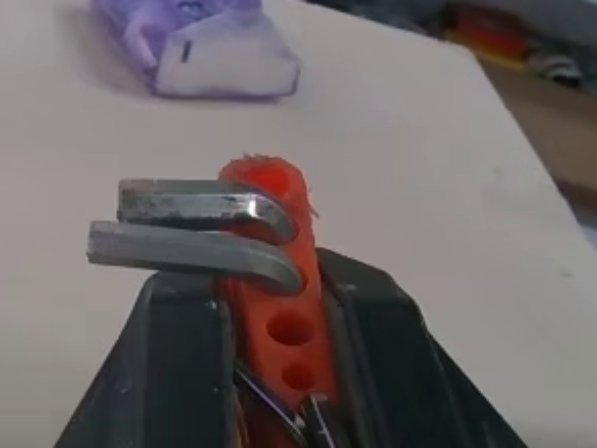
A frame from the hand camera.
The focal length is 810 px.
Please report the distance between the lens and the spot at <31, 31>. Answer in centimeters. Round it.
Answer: ~44 centimeters
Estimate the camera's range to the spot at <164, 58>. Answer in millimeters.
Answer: ~417 millimeters
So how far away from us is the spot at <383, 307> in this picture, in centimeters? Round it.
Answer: ~8 centimeters
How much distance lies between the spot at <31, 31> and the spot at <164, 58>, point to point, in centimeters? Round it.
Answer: ~9 centimeters
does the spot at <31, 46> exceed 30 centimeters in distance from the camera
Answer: yes
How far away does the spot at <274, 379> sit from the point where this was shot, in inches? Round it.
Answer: ~3 inches
